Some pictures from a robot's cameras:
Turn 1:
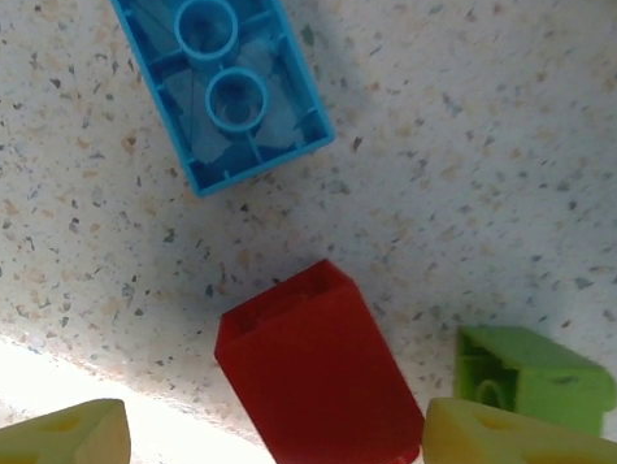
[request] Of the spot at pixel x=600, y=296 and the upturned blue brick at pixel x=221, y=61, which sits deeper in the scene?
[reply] the spot at pixel x=600, y=296
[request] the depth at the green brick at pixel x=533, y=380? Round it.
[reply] about 0.11 metres
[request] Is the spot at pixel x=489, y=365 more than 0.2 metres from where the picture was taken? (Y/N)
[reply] N
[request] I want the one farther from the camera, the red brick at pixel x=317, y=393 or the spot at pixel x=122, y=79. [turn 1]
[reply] the spot at pixel x=122, y=79
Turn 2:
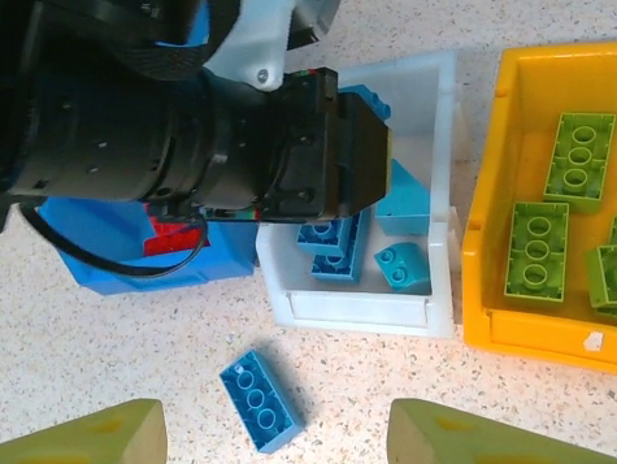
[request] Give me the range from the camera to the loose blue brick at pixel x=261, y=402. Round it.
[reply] about 0.35 metres
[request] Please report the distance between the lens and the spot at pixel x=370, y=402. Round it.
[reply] about 0.34 metres
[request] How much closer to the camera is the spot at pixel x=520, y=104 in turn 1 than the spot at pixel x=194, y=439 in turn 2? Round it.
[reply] 0.24 metres
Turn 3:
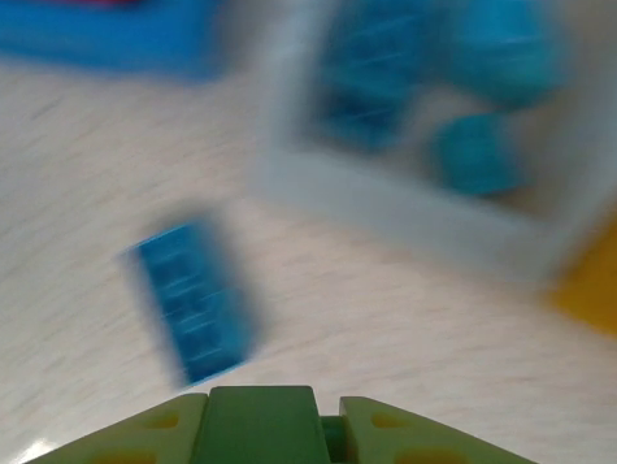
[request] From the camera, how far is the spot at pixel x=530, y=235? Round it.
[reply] about 0.19 metres
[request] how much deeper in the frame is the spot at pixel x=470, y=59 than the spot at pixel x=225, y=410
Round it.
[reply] about 0.11 metres
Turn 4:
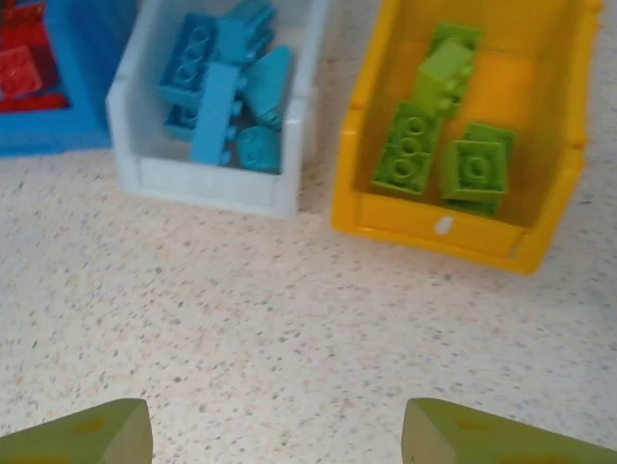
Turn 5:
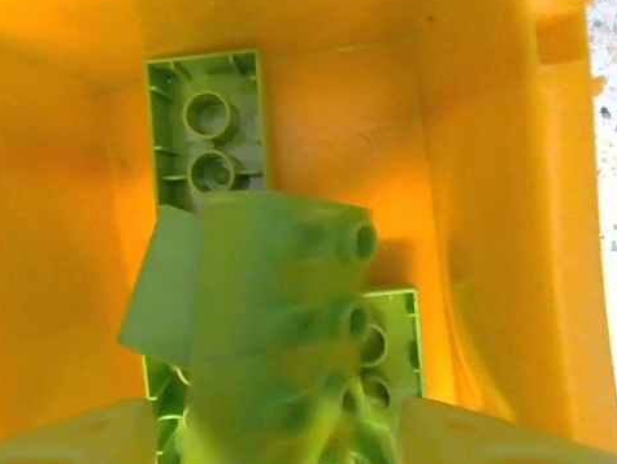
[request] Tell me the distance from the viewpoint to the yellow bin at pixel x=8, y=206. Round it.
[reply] about 0.10 metres
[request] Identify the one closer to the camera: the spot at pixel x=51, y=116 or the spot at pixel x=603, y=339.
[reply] the spot at pixel x=603, y=339
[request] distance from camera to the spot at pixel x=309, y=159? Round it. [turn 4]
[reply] about 0.35 metres
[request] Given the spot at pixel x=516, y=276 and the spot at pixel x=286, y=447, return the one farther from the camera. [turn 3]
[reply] the spot at pixel x=516, y=276
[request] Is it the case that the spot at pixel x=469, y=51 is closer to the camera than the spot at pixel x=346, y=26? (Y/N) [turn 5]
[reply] Y
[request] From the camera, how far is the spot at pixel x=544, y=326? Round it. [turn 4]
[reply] about 0.31 metres
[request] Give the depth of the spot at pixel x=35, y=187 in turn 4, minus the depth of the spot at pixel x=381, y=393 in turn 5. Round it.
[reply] 0.23 metres
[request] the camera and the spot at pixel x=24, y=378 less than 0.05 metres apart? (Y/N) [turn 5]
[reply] N
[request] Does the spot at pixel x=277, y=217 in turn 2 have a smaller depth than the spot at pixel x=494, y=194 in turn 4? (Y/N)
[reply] Y
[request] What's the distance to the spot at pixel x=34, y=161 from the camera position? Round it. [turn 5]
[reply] about 0.11 metres
